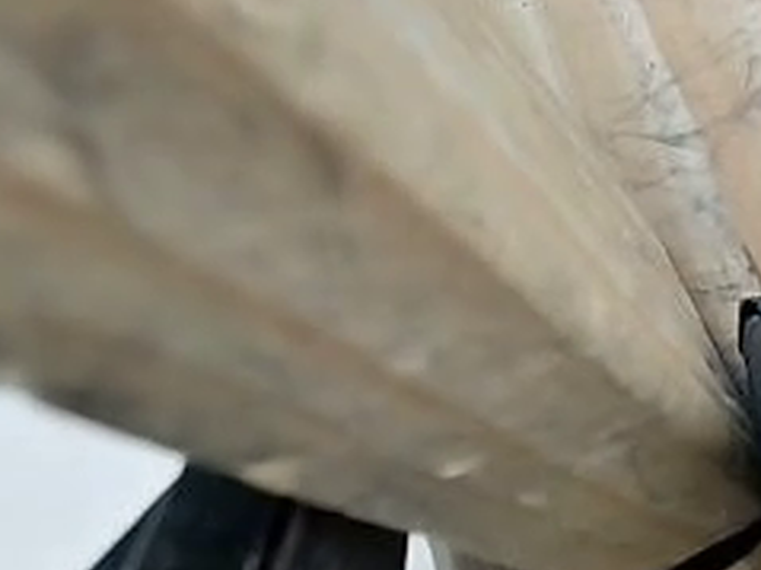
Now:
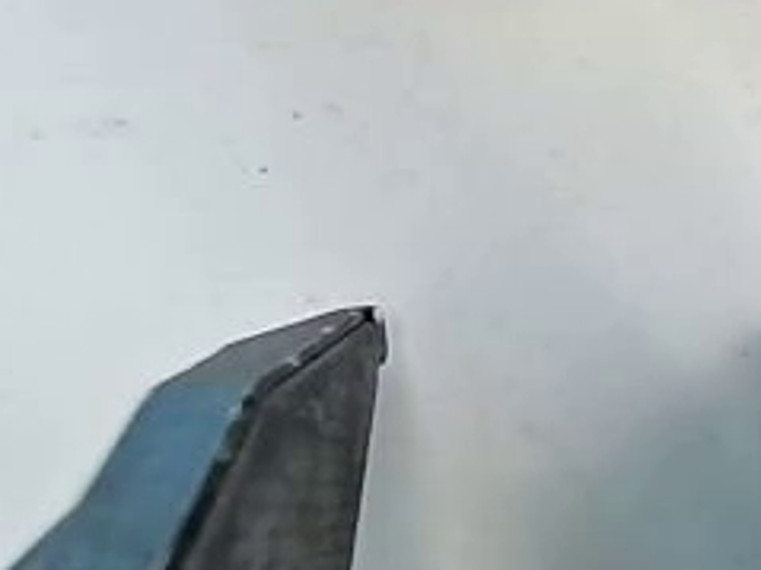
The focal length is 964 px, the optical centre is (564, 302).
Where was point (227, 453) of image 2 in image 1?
on the gripper
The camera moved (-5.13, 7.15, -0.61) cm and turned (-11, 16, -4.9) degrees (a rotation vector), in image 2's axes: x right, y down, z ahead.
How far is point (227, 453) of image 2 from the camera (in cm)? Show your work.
In image 1: it moves with the camera, so can't triangulate
Depth ~ 6.6 cm
